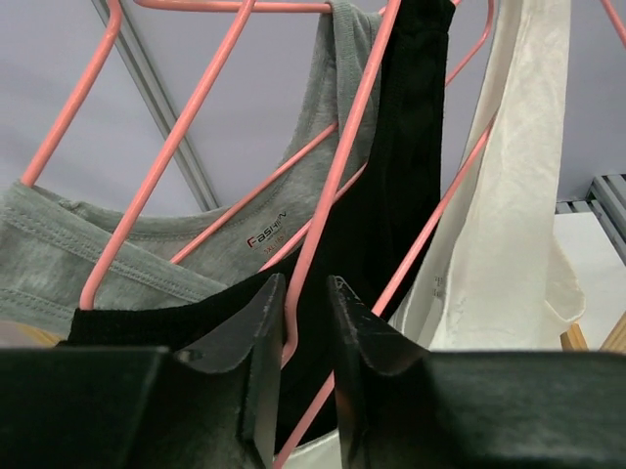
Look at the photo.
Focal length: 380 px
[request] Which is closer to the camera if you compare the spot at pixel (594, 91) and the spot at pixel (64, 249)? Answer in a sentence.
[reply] It's the spot at pixel (64, 249).
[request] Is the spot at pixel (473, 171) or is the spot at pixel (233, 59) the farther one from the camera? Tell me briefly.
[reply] Probably the spot at pixel (233, 59).
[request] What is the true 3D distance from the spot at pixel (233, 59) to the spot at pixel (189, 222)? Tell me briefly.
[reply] Straight line: 18.1 inches.
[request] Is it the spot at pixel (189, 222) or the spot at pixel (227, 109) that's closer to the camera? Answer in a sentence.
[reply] That's the spot at pixel (189, 222).
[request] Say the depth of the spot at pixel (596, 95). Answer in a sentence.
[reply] That's 22.7 inches.
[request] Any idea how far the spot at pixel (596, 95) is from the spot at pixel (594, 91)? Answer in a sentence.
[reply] It's about 0.4 inches.
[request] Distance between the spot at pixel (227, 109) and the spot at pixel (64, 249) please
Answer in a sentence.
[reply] I'd say 21.1 inches.
